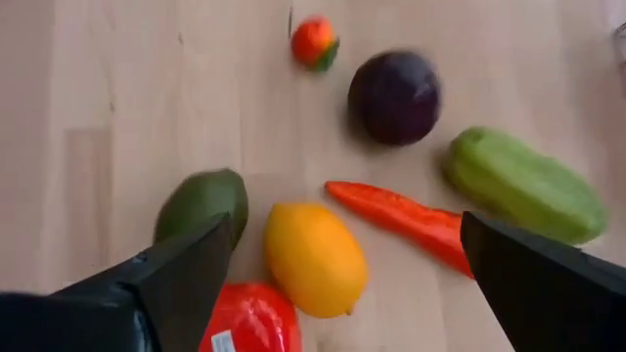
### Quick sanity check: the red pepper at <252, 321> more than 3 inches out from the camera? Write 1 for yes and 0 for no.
1

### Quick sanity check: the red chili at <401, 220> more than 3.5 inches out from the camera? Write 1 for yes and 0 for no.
1

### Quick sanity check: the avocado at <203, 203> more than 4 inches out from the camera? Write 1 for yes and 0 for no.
1

